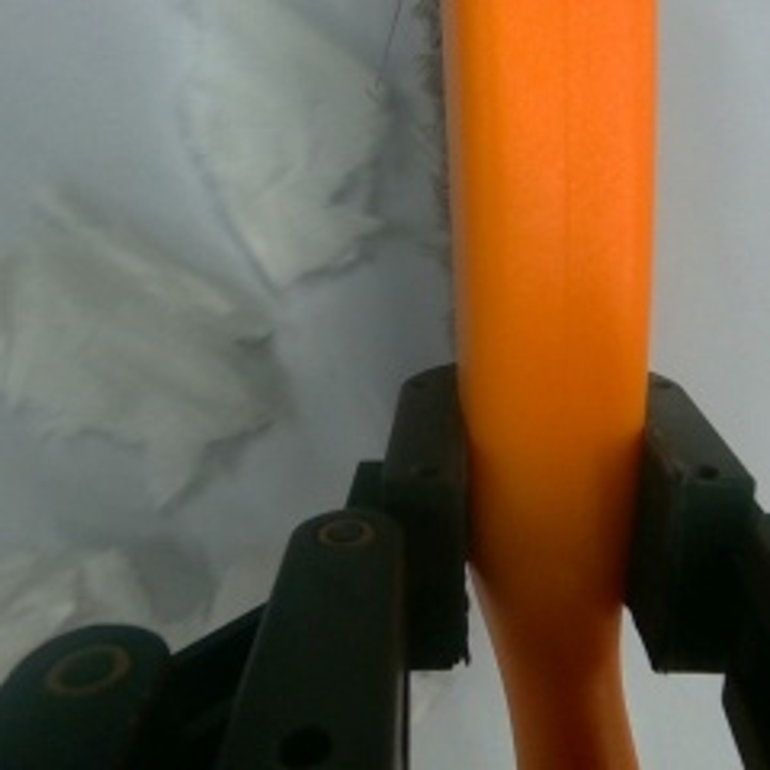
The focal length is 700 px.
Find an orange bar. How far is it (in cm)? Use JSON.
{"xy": [547, 56], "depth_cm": 7.2}
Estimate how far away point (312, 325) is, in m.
0.142
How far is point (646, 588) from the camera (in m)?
0.084
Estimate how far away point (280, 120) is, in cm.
13.7
